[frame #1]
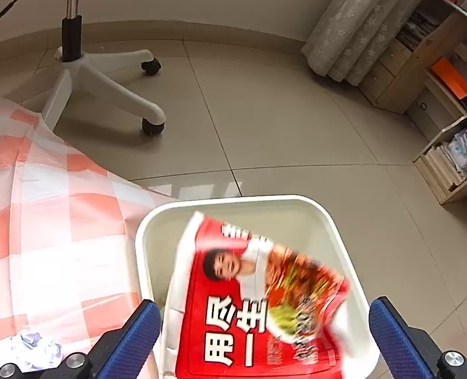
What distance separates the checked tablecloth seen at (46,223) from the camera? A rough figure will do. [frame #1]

Approx. 23 centimeters.

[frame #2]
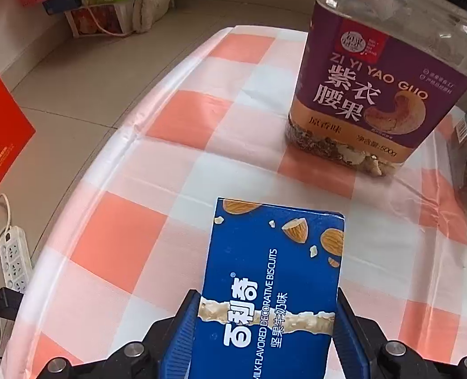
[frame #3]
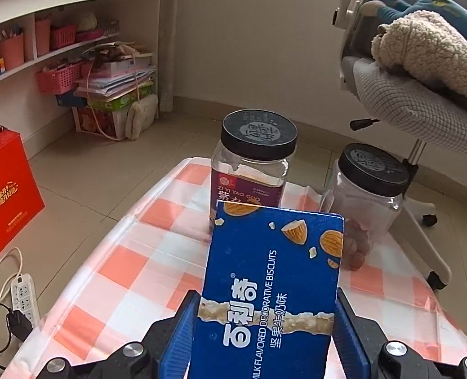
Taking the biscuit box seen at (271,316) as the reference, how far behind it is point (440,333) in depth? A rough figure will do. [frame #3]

Approx. 18 centimeters.

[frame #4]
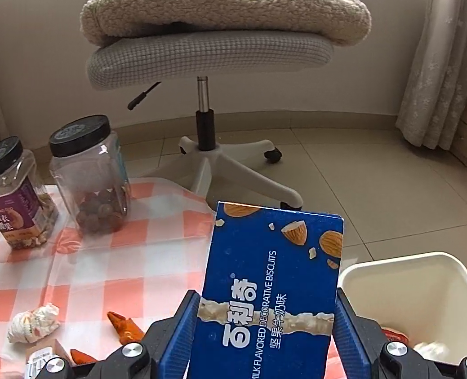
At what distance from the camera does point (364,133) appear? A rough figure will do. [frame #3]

Approx. 112 centimeters.

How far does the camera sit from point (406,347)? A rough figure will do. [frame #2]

Approx. 6 centimeters.

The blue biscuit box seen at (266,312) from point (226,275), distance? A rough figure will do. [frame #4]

Approx. 2 centimeters.

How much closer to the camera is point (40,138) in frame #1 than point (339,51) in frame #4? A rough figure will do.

80 centimeters.

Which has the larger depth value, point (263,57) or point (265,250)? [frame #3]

Point (263,57).

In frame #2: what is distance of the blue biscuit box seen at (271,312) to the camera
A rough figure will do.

Approx. 10 centimeters.

